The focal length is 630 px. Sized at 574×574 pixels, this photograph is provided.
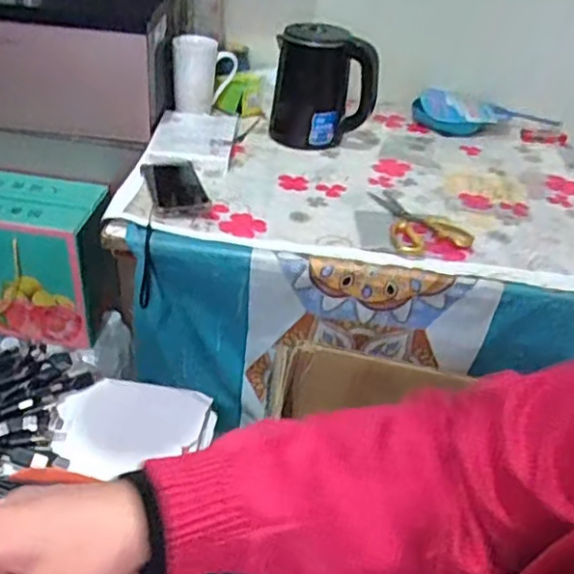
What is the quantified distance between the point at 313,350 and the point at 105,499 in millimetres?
592

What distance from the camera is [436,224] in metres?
0.928

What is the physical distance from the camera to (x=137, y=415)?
0.598 m

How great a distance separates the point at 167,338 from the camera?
36.96 inches

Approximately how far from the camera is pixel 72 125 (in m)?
1.053

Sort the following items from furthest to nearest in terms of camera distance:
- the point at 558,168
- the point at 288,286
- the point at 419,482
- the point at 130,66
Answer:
1. the point at 558,168
2. the point at 130,66
3. the point at 288,286
4. the point at 419,482

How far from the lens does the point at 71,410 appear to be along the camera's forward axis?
0.592 meters

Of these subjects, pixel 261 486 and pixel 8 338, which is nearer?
pixel 261 486

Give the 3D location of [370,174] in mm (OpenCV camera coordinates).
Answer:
(131, -175, 1056)

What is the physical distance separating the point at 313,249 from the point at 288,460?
21.15 inches

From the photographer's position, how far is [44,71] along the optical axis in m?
1.004

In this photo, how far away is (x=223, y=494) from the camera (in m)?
0.314

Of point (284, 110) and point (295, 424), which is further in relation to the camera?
point (284, 110)

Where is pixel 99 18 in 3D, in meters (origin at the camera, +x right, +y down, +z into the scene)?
(-0.331, -0.465, 1.154)

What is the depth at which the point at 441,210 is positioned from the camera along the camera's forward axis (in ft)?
3.178

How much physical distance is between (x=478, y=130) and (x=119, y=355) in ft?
2.526

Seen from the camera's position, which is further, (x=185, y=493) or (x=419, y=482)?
(x=419, y=482)

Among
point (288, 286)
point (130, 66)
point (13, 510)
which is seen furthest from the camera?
point (130, 66)

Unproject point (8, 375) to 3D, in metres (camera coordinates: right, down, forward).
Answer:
(-0.274, 0.087, 0.594)

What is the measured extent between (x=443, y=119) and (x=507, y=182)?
0.203 m

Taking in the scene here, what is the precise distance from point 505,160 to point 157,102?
1.972ft

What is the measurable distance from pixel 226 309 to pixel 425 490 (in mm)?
575

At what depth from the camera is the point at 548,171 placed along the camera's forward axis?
115.5cm
